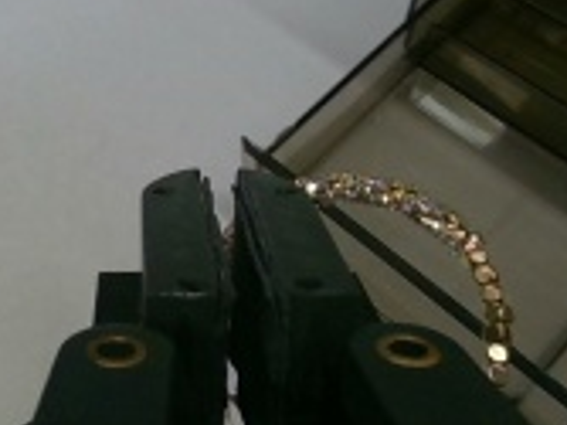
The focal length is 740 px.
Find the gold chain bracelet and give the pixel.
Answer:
(473, 253)

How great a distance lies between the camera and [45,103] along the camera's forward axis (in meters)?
0.21

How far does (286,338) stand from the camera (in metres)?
0.08

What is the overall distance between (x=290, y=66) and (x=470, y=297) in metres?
0.08

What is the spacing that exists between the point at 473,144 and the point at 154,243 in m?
0.14

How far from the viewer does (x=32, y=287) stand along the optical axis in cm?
18.2

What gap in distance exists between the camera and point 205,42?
22.3 cm

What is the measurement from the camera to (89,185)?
0.20 meters

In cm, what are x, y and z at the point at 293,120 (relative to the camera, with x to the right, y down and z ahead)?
(0.2, -2.6, 21.0)

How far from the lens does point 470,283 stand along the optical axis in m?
0.19

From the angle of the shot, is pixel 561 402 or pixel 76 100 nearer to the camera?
pixel 561 402

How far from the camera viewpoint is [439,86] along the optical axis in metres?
0.22

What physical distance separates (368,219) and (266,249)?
0.11 m

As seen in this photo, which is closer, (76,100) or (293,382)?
(293,382)

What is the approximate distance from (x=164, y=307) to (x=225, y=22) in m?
0.17

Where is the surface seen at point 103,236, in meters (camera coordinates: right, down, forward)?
(-0.048, 0.006, 0.190)

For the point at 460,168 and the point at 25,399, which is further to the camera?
the point at 460,168

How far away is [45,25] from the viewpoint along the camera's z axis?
0.22 metres
